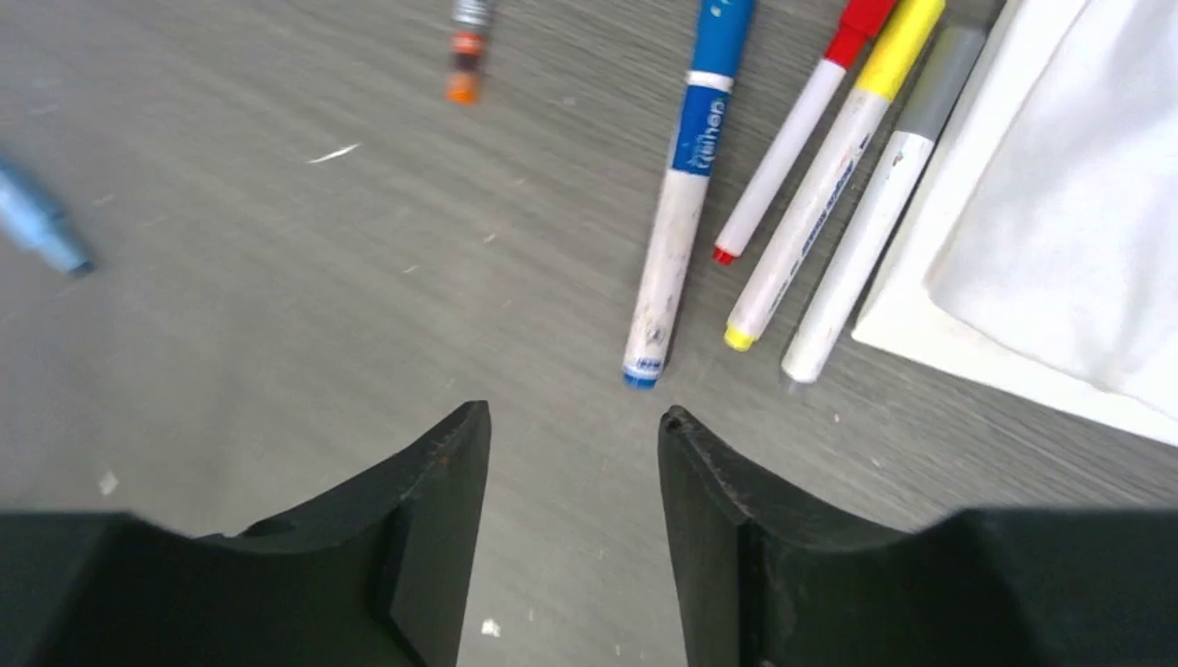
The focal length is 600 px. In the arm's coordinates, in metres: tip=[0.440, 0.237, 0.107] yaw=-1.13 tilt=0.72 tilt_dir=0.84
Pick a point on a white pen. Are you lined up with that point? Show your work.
White pen: pixel (959, 42)
Where the gripper would land if lowered straight down: (642, 344)
Error right in the picture: about 0.093 m
Error up in the picture: about 0.098 m
Picture right, in the arm's axes = (cos(yaw), sin(yaw)) = (cos(-1.13), sin(-1.13)) = (0.427, -0.904)
Picture up, in the arm's axes = (-sin(yaw), cos(yaw)) = (0.904, 0.427)
Move = error right * picture right + error up * picture up = 0.093 * (0.427, -0.904) + 0.098 * (0.904, 0.427) = (0.128, -0.042) m
Target = tip + move = (0.440, 0.237) + (0.128, -0.042) = (0.568, 0.195) m
Length of the move = sqrt(0.128^2 + (-0.042)^2) = 0.135 m
Lined up (within 0.02 m)? 0.135 >= 0.02, so no
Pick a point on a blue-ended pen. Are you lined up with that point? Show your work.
Blue-ended pen: pixel (721, 35)
Where the gripper would land if lowered straight down: (642, 344)
Error right in the picture: about 0.024 m
Error up in the picture: about 0.103 m
Picture right, in the arm's axes = (cos(yaw), sin(yaw)) = (cos(-1.13), sin(-1.13)) = (0.427, -0.904)
Picture up, in the arm's axes = (-sin(yaw), cos(yaw)) = (0.904, 0.427)
Move = error right * picture right + error up * picture up = 0.024 * (0.427, -0.904) + 0.103 * (0.904, 0.427) = (0.103, 0.022) m
Target = tip + move = (0.440, 0.237) + (0.103, 0.022) = (0.543, 0.259) m
Length of the move = sqrt(0.103^2 + 0.022^2) = 0.105 m
Lined up (within 0.02 m)? 0.105 >= 0.02, so no
